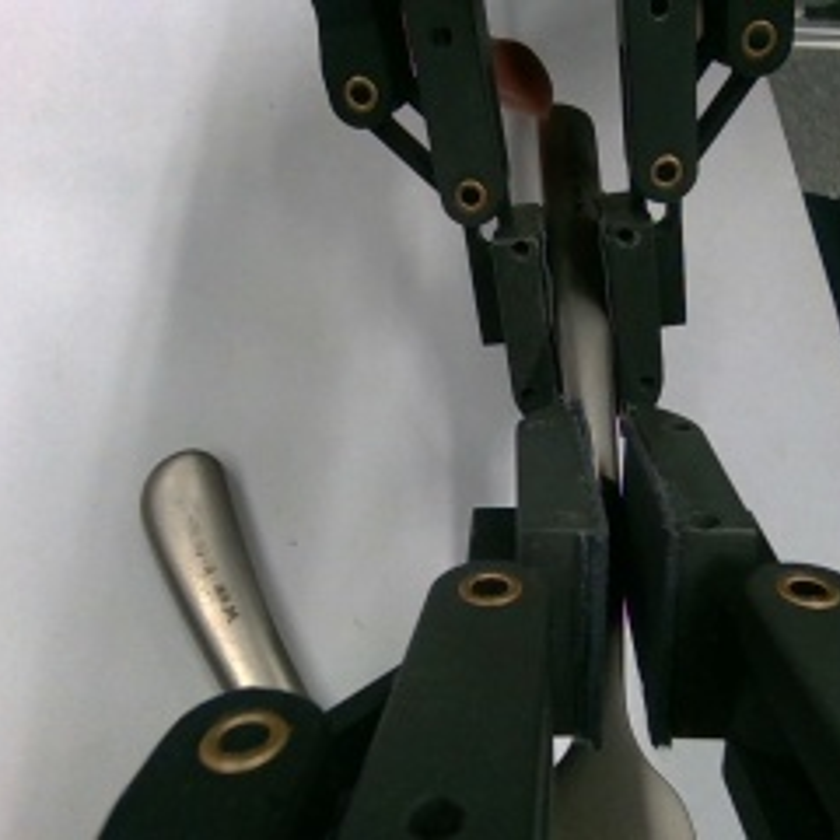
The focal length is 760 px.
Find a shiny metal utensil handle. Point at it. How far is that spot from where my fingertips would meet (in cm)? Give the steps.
Where the fingertips would meet: pixel (600, 470), depth: about 11.4 cm
Shiny metal utensil handle: pixel (194, 526), depth: about 15.5 cm
Ahead = object depth - fingertip depth = 15.5 - 11.4 = 4.1 cm
Right of the fingertips: about -7.9 cm
Down from the fingertips: about 1.4 cm
Straight-line distance = sqrt(ahead^2 + right^2 + down^2) = sqrt(4.1^2 + (-7.9)^2 + 1.4^2) = 9.0 cm
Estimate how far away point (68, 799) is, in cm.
13.7
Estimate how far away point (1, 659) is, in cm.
14.6
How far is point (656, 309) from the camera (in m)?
0.119
